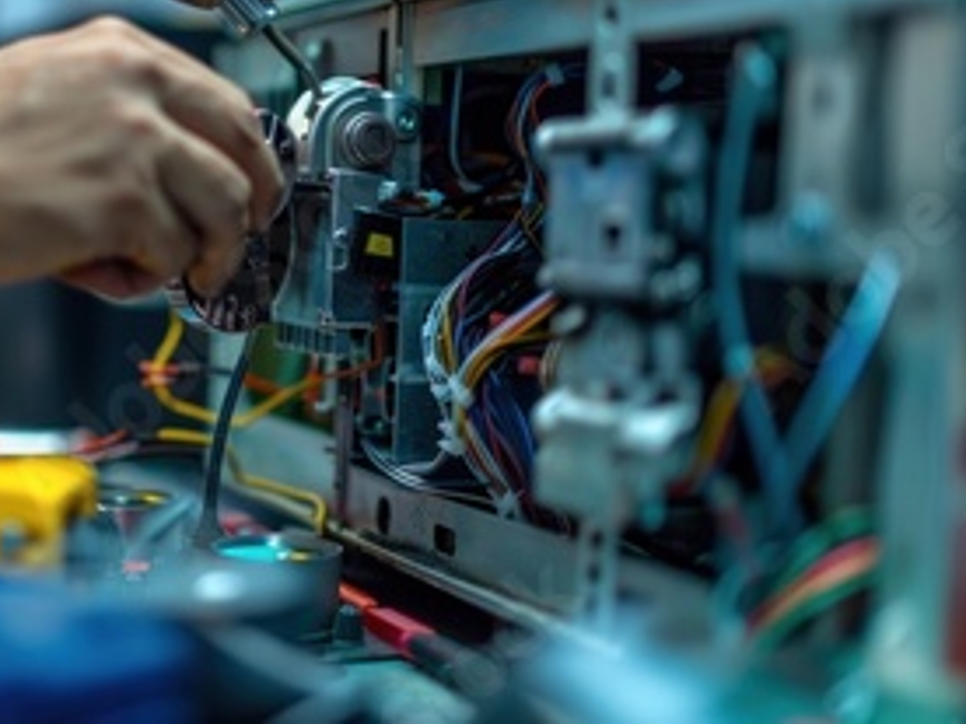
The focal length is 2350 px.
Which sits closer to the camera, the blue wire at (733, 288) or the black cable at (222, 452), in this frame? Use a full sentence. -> Checking the blue wire at (733, 288) against the black cable at (222, 452), the one with less depth is the blue wire.
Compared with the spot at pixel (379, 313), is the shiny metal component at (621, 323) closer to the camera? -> yes
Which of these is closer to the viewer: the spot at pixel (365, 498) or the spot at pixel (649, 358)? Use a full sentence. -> Of the two, the spot at pixel (365, 498) and the spot at pixel (649, 358), the one nearest the camera is the spot at pixel (649, 358).
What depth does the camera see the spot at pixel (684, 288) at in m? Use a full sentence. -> In camera coordinates, the spot at pixel (684, 288) has a depth of 0.768 m.
